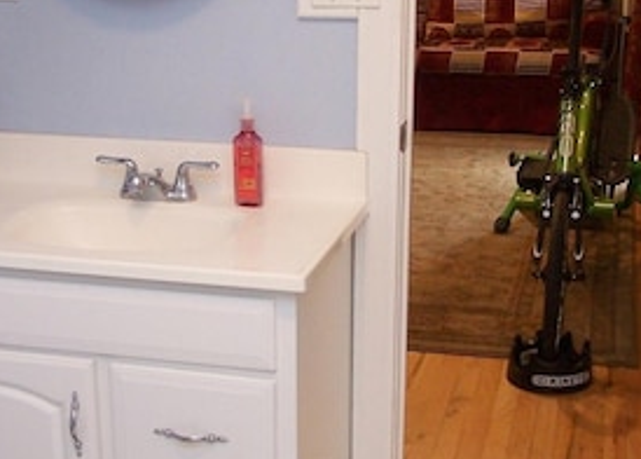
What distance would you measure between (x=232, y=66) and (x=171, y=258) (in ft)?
1.56

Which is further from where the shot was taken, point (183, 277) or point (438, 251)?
point (438, 251)

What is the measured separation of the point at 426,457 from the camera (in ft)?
9.02

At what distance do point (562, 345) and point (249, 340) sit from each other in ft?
5.33

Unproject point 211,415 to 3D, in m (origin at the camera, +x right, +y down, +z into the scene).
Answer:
(-0.18, 0.31, 1.87)

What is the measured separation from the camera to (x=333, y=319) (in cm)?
205

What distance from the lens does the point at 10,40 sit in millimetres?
2237

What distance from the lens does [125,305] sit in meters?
1.85

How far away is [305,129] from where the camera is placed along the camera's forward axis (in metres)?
2.12

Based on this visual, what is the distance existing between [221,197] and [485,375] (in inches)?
52.9

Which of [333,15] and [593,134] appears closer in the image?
[333,15]

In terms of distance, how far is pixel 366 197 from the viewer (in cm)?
212

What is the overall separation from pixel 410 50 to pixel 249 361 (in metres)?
0.68

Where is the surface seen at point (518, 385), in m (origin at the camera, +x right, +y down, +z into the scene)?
(0.57, 0.45, 3.16)

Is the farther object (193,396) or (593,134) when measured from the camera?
(593,134)

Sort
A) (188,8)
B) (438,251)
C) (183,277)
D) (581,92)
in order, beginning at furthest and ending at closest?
(438,251)
(581,92)
(188,8)
(183,277)

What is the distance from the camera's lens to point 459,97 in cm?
670

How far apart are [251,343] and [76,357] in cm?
32

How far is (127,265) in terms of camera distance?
1.81m

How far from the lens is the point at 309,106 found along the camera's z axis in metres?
2.11

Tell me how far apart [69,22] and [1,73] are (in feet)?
0.62

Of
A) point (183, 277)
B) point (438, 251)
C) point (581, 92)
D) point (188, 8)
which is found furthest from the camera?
point (438, 251)

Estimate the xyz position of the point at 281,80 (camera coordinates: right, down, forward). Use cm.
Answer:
(-7, -28, 211)
